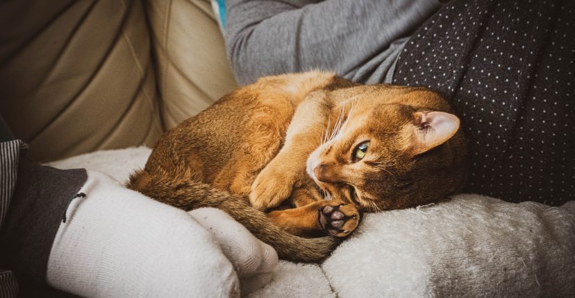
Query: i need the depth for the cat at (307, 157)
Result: Roughly 40.0 cm.
